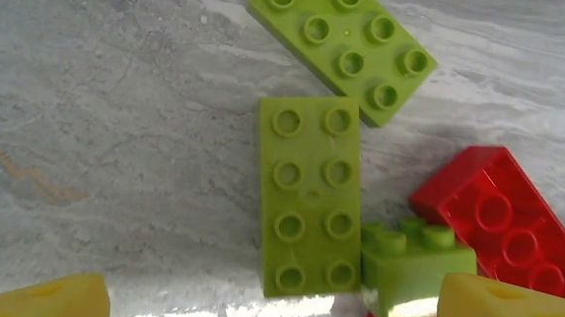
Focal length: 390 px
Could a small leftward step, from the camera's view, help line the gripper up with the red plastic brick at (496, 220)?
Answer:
no
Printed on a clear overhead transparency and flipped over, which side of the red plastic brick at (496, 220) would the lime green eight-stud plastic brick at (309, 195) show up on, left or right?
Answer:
right
